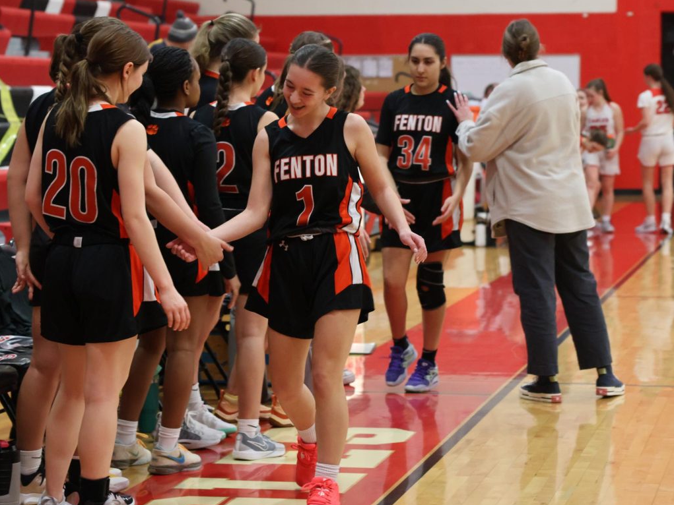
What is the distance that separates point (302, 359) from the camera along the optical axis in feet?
21.8

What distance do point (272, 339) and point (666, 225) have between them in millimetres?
14169

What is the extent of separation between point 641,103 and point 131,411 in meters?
14.2

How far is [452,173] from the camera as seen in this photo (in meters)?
9.52

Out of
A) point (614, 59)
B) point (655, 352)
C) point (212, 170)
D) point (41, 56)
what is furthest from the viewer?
point (614, 59)

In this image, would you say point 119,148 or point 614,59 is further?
point 614,59

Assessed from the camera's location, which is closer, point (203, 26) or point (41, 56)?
point (203, 26)

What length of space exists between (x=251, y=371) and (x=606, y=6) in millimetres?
20470

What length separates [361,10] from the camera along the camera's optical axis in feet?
95.6

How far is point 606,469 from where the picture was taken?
293 inches

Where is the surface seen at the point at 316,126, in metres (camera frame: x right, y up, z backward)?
(-0.07, 0.40, -6.54)

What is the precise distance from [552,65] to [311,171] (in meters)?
21.8

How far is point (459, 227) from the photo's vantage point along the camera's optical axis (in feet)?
31.7

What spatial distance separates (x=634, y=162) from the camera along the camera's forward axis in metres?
27.7

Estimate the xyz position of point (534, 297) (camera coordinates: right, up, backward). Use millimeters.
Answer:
(895, -202, -9315)

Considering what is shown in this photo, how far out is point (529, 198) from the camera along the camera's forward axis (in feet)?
30.0

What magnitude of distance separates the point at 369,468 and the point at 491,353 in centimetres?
378

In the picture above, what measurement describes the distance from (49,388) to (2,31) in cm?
1173

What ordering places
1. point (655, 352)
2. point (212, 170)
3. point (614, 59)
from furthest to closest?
point (614, 59)
point (655, 352)
point (212, 170)

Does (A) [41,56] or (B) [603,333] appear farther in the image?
(A) [41,56]

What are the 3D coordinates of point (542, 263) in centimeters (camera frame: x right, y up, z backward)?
(93, -5, -924)

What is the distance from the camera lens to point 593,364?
373 inches

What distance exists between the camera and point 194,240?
6.42 meters
